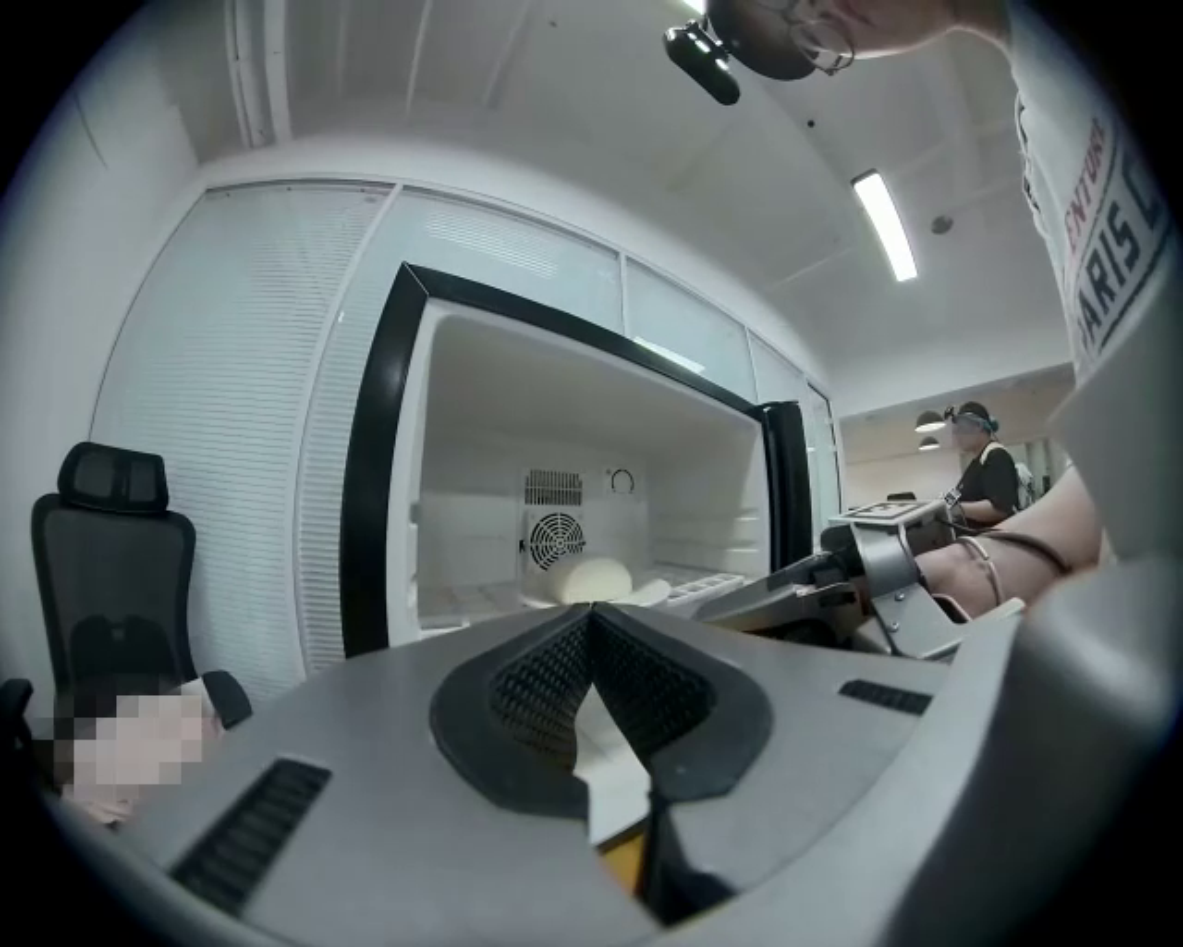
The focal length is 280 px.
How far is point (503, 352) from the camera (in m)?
0.162
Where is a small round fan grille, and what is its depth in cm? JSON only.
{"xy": [557, 537], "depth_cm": 35.9}
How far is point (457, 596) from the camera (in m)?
0.248
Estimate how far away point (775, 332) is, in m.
2.018
